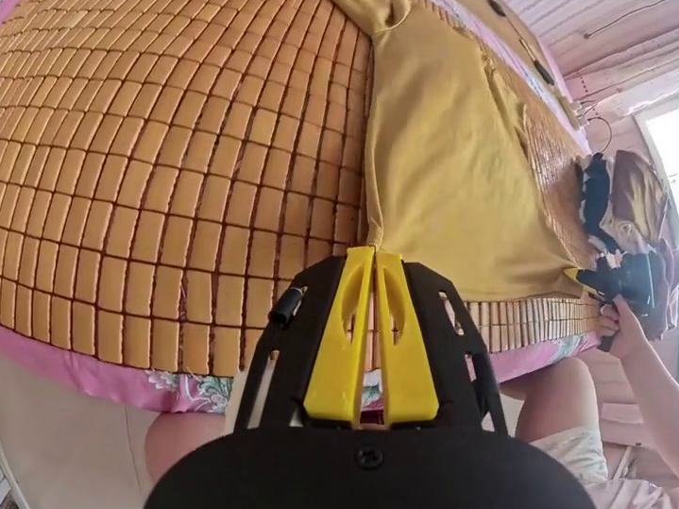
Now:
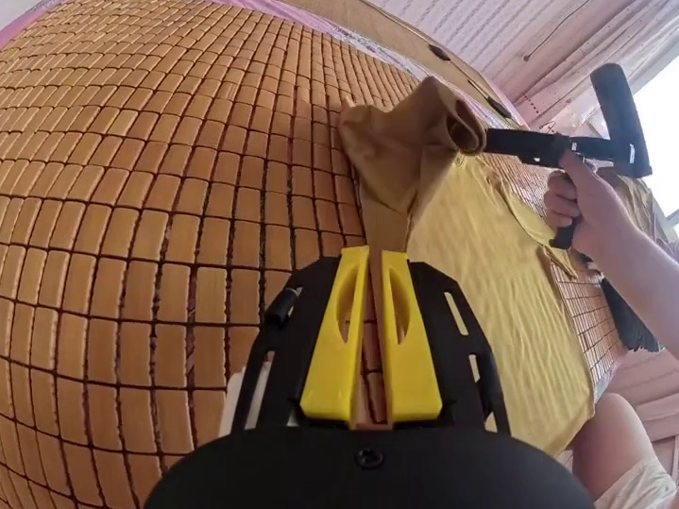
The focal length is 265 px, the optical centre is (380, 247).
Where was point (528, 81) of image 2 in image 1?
[584, 59]
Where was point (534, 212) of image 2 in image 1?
[544, 170]
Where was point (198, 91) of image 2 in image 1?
[268, 2]
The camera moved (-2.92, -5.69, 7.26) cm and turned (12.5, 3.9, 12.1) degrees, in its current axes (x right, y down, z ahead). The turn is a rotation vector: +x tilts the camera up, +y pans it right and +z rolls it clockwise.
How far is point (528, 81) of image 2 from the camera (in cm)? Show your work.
Match in image 1: (584, 59)
Lens distortion: too large to triangulate
Depth by eye ≈ 166.1 cm
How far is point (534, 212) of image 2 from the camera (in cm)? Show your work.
Match in image 1: (544, 170)
Lens distortion: too large to triangulate
Depth by eye ≈ 57.6 cm
